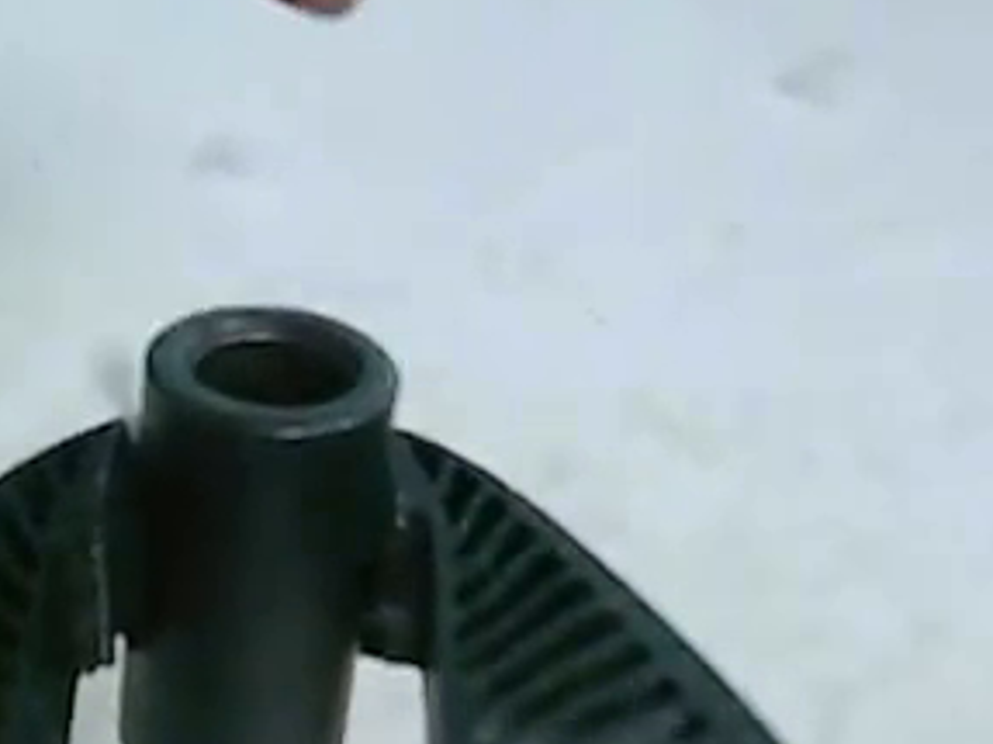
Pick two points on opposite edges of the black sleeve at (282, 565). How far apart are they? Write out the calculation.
Physical size ≈ 2.3 cm
Edges: (109, 522), (385, 591)
Size in the image = √((385 - 109)² + (591 - 522)²) = 284 px
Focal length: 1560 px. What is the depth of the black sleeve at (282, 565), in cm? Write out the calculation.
Distance from the camera = focal length × physical size / size in the image = 1560 × 2.3 / 284 = 12.6 cm
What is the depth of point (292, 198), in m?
0.321
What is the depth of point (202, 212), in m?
0.315
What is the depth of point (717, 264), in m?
0.319
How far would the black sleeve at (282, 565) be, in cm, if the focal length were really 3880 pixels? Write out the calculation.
Distance from the camera = focal length × physical size / size in the image = 3880 × 2.3 / 284 = 31.4 cm
